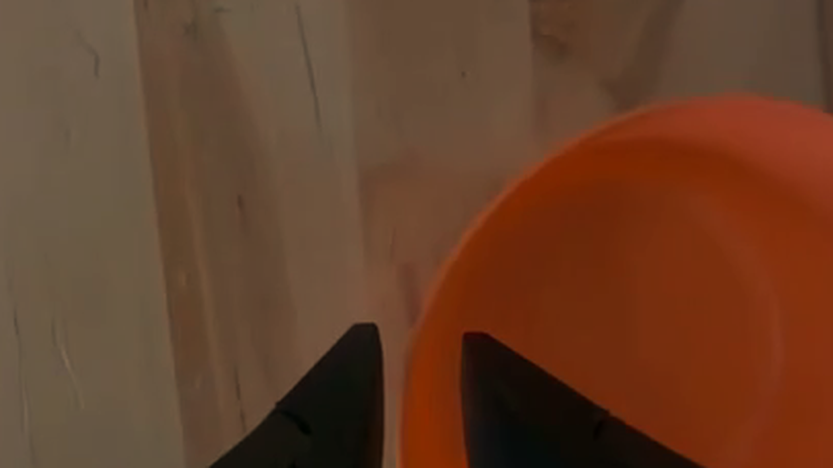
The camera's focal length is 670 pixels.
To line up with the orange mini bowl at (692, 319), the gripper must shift right.
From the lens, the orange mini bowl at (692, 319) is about 162 mm away.
